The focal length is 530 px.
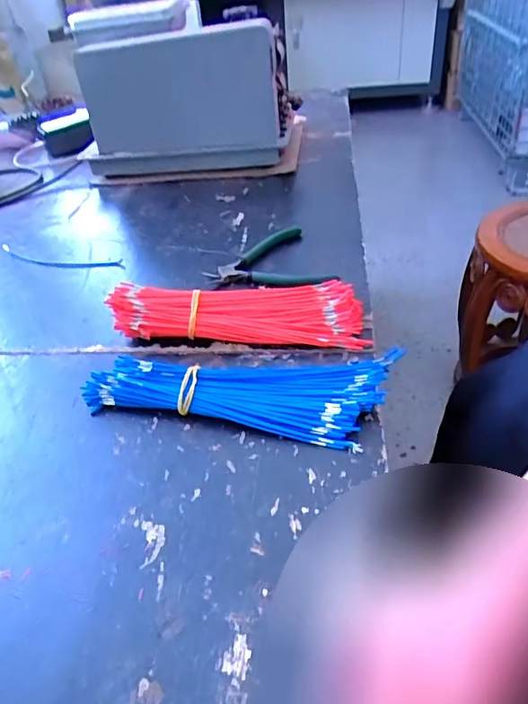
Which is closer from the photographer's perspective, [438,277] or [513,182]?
[438,277]

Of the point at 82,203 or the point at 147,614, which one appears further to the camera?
the point at 82,203

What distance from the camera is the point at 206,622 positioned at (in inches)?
12.58

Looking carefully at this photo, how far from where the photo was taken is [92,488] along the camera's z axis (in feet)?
1.330

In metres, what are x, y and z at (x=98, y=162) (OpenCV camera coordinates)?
(-0.278, -0.317, 0.889)

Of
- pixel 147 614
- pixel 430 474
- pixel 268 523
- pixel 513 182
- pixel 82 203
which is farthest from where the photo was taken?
pixel 513 182

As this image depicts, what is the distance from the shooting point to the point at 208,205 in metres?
0.793

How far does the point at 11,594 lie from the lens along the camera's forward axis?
0.349 meters

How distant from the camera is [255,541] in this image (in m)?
0.357

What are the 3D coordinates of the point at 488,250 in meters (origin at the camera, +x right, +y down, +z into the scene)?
(0.398, -0.179, 0.937)

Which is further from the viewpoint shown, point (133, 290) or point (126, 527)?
point (133, 290)

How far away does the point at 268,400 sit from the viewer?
0.438m

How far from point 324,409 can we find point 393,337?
3.283 ft

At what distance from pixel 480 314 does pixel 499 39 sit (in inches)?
53.20

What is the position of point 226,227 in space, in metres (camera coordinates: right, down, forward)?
(-0.051, -0.170, 0.722)

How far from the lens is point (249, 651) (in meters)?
0.303

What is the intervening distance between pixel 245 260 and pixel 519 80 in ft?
5.001

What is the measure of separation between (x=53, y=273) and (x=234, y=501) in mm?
432

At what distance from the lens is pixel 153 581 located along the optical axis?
1.128 ft

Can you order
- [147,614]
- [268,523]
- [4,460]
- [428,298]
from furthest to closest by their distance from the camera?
1. [428,298]
2. [4,460]
3. [268,523]
4. [147,614]

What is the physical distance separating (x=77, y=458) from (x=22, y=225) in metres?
0.498

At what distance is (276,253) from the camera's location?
65.3 cm

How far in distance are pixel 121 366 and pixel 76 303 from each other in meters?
0.172
